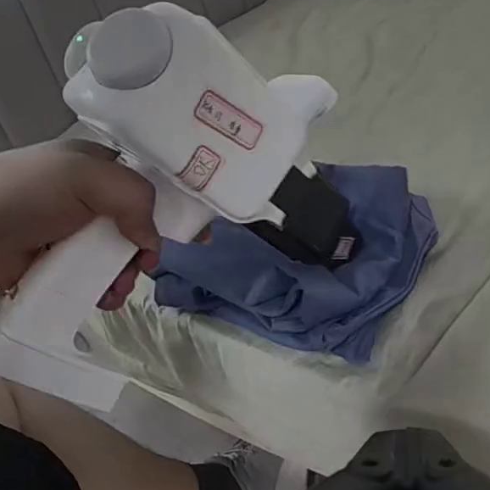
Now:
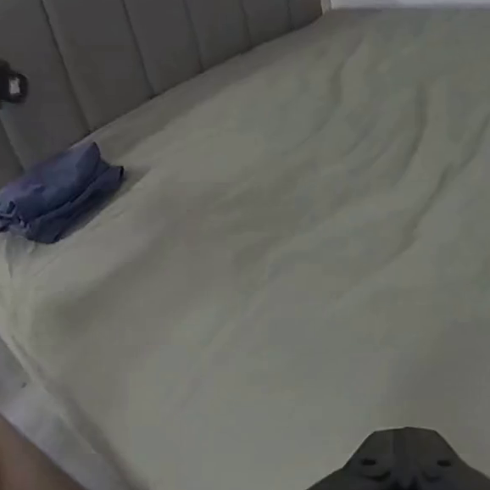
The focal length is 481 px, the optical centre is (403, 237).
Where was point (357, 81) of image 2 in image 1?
[312, 39]
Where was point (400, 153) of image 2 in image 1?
[354, 82]
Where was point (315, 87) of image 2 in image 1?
[277, 50]
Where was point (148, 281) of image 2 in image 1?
hidden
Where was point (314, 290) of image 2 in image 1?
hidden
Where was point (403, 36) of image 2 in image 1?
out of view
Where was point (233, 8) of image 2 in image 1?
out of view
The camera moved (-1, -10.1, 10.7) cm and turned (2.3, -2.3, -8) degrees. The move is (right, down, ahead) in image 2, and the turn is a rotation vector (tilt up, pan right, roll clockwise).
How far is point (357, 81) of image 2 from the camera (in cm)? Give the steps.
Same point in image 1: (312, 39)
Lens distortion: too large to triangulate
Depth: about 78.3 cm
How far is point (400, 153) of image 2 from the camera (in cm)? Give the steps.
Same point in image 1: (354, 82)
Lens distortion: too large to triangulate
Depth: about 57.0 cm
